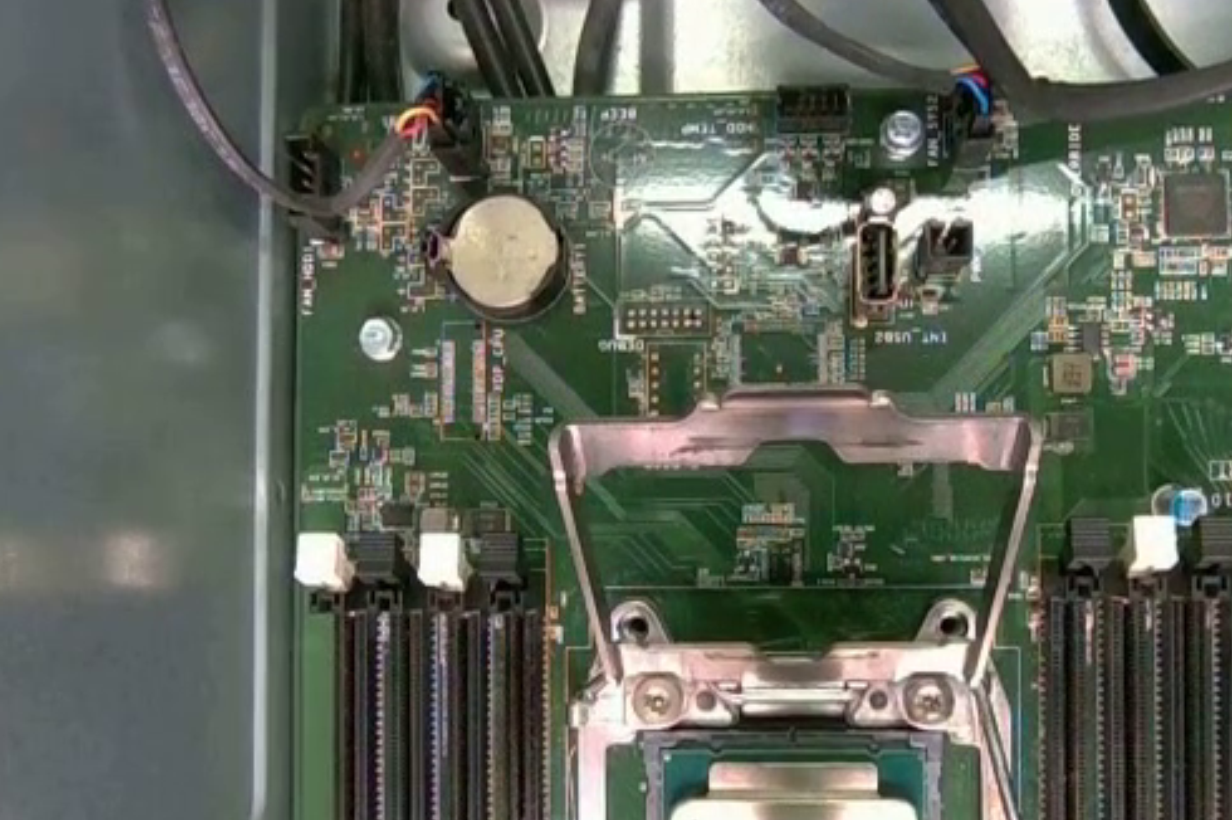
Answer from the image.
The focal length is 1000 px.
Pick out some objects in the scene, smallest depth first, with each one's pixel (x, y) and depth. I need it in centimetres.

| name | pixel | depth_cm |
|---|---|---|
| silver screw | [929, 700] | 17.0 |
| silver screw | [654, 700] | 17.1 |
| silver screw | [901, 134] | 17.6 |
| silver screw | [380, 338] | 17.9 |

